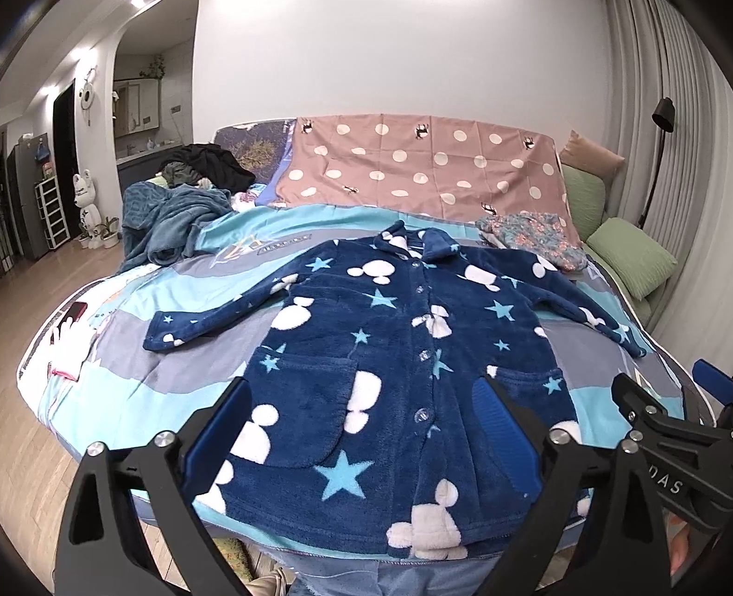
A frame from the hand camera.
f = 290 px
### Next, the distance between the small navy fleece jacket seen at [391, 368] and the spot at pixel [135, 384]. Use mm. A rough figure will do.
About 480 millimeters

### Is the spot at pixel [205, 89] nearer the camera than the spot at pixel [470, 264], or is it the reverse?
The spot at pixel [470, 264]

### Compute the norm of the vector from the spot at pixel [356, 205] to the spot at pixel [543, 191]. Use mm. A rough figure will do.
About 943 millimeters

